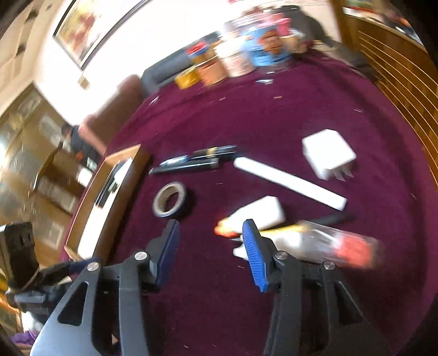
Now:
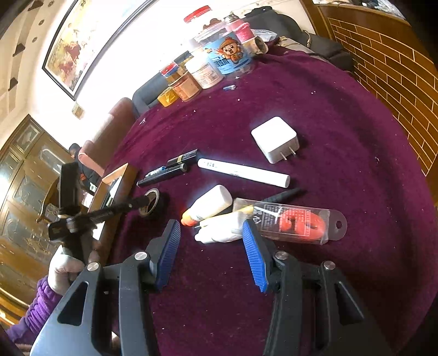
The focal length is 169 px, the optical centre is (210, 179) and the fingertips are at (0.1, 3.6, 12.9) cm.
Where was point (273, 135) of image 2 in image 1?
[328, 150]
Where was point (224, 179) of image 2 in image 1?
[268, 187]
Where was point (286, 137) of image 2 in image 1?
[342, 155]
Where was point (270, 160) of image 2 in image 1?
[322, 175]
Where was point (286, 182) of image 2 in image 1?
[342, 205]
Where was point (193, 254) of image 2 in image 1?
[229, 270]
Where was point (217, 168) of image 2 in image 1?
[259, 172]
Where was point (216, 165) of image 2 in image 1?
[259, 169]
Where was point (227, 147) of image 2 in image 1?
[268, 149]
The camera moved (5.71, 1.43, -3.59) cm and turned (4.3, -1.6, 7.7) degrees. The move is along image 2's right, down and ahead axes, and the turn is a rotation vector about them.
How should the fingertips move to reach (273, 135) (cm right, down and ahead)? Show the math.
Match in image 1: (328, 150)
Lens distortion: too large to triangulate
Depth ≈ 18.8 cm
Right of the camera ≈ 7.5 cm
Down from the camera ≈ -5.4 cm
From the fingertips = (right, down, depth) − fingertips = (7.5, -5.4, 18.8) − (0.1, 3.6, 12.9) = (7.4, -9.0, 5.9) cm
Between the fingers? no
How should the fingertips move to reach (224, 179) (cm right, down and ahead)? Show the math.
Match in image 1: (268, 187)
Lens distortion: small
Corrected for the turn = (268, 187) rotated by (-4.3, 1.6, -7.7) degrees = (275, 192)
Disparity in x = 275 − 224 = 51 px
Pixels from centre = 275 − 210 = 65 px
Depth = (focal length × move right − pixels from centre × move ahead) / disparity = (169 × 5.71 − 65 × (-3.59)) / 51 = (964.99 − (-233.35)) / 51 = 1198.34 / 51 = 23.5 cm
Right of the camera = (x − centre x) × depth / focal length = (224 − 210) × 23.5 / 169 = 1.9 cm
Down from the camera = (y − centre y) × depth / focal length = (179 − 179) × 23.5 / 169 = 0.0 cm
From the fingertips = (right, down, depth) − fingertips = (1.9, 0.0, 23.5) − (0.1, 3.6, 12.9) = (1.8, -3.6, 10.6) cm
Between the fingers? no
